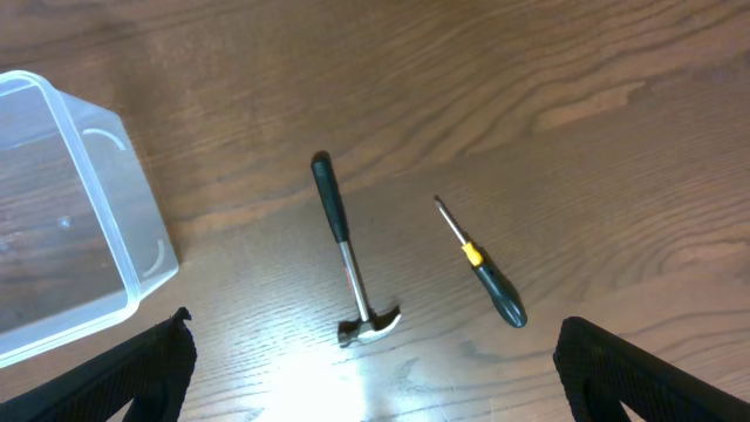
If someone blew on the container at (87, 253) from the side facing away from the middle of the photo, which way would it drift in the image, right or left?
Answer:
right
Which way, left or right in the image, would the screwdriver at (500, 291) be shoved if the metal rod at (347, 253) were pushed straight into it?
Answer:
right
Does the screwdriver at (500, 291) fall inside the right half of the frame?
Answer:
yes
